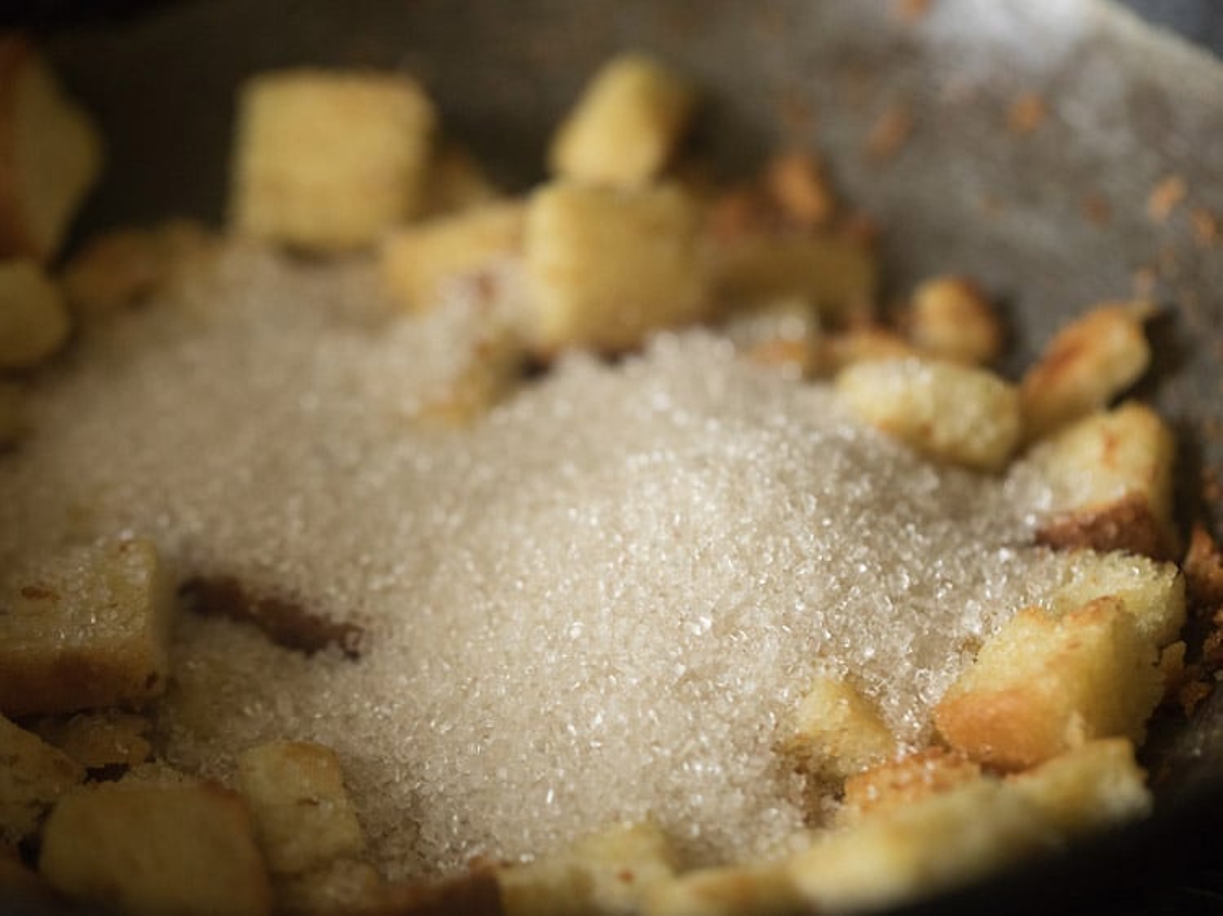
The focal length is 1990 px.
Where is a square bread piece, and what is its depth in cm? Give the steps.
Position in the image: (1052, 687)
Opposite edges: (940, 731), (1153, 647)
Apparent size = sqrt((1153 - 940)^2 + (731 - 647)^2) = 229 px
Real size ≈ 1.7 cm
Distance from the camera = focal length * real size / apparent size = 1990 * 1.7 / 229 = 14.8 cm
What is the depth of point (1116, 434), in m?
0.18
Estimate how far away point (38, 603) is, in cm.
15.9
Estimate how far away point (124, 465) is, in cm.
18.8
